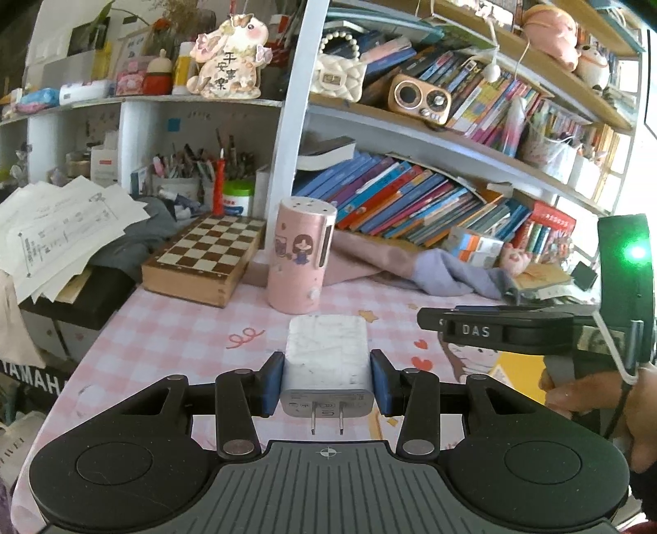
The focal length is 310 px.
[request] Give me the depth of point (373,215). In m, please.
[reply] 0.706 m
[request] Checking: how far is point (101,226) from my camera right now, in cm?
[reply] 43.7 cm
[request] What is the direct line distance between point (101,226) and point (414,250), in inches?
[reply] 26.8 in
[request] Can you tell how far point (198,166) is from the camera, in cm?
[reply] 70.1 cm
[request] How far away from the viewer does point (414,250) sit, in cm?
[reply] 72.3 cm
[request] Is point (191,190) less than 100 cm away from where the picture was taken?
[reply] yes
